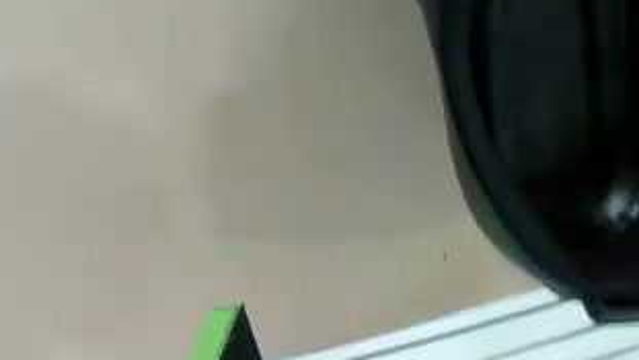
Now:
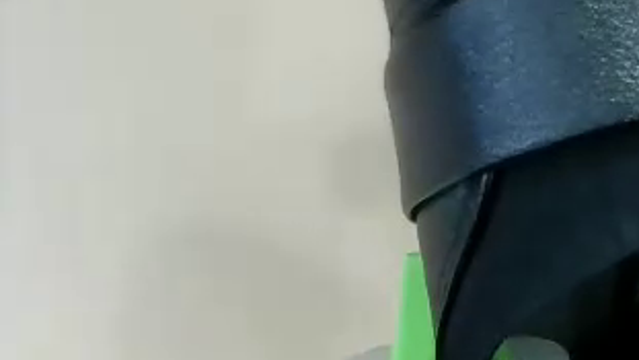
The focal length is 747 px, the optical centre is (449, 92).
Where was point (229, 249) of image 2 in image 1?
out of view
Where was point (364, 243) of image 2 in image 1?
out of view
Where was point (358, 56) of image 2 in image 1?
out of view
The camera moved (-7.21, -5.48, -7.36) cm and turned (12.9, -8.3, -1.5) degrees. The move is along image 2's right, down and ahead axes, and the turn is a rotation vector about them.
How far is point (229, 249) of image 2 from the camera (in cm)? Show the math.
Same point in image 1: out of view, so can't triangulate
Depth by eye ≈ 31.4 cm
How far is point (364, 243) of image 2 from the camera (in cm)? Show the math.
Same point in image 1: out of view, so can't triangulate
Depth by eye ≈ 31.2 cm
